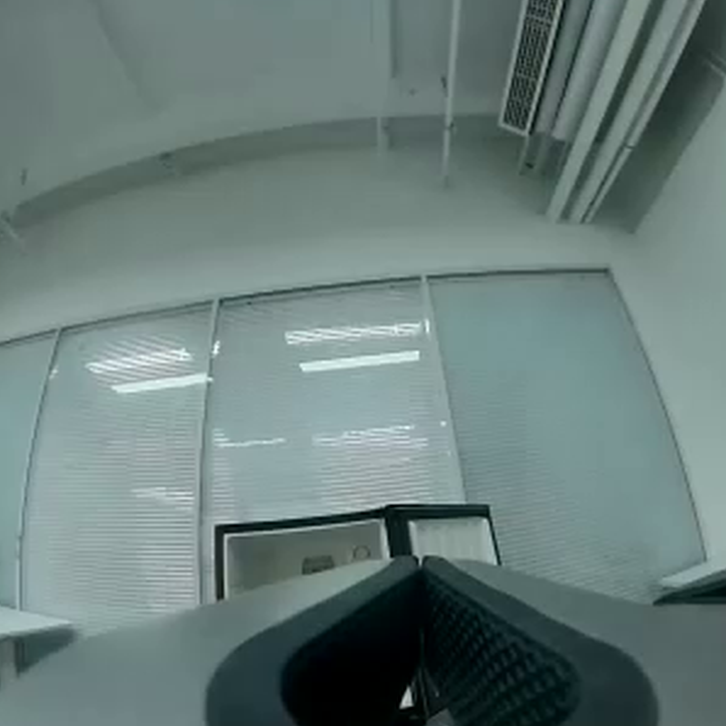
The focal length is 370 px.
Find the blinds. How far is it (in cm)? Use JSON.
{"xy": [327, 391], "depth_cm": 162.4}
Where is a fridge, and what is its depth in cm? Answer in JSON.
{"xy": [300, 551], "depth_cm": 94.5}
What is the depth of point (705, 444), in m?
1.515
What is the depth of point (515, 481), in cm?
147.4
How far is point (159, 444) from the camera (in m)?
1.474
